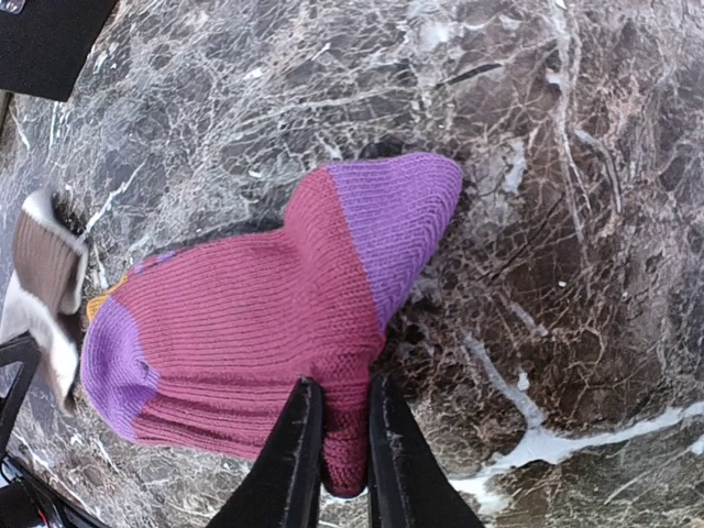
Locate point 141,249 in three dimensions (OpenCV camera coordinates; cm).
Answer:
(-9.4, -0.7, 16.0)

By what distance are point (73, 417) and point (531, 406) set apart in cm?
28.8

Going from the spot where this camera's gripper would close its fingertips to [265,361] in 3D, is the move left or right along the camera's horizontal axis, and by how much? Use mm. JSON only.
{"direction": "left", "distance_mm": 23}

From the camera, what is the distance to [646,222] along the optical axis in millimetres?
80

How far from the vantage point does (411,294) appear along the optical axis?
0.362 ft

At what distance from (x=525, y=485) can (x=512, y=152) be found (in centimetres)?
10.3

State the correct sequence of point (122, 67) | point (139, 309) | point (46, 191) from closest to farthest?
point (139, 309) < point (122, 67) < point (46, 191)

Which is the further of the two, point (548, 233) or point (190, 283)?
point (190, 283)

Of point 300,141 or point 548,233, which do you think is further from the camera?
point 300,141

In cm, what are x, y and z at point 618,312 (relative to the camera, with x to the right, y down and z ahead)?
(7.7, 1.3, 8.5)

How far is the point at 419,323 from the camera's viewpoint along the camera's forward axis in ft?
0.36

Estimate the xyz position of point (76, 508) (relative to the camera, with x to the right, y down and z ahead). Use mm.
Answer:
(-253, 233, 246)

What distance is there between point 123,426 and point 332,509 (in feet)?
0.30

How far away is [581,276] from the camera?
0.09m

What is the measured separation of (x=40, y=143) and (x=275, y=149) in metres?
0.23

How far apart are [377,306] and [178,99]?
0.13 m

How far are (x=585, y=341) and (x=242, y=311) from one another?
3.96 inches

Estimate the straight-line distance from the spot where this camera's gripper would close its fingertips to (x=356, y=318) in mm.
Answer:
18

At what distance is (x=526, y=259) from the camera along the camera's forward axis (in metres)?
0.10

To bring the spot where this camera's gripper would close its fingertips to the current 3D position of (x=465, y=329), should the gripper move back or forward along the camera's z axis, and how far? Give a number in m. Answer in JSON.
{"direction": "forward", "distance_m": 0.023}

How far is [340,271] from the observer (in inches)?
3.31

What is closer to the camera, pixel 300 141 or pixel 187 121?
pixel 300 141

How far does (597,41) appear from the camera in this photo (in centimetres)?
8.1

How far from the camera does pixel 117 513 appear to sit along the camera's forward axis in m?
0.20

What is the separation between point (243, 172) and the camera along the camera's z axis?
5.22 inches

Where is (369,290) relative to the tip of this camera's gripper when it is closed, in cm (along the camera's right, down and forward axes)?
(0.5, -2.4, 0.3)

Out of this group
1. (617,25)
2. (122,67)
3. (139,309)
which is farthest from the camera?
(122,67)
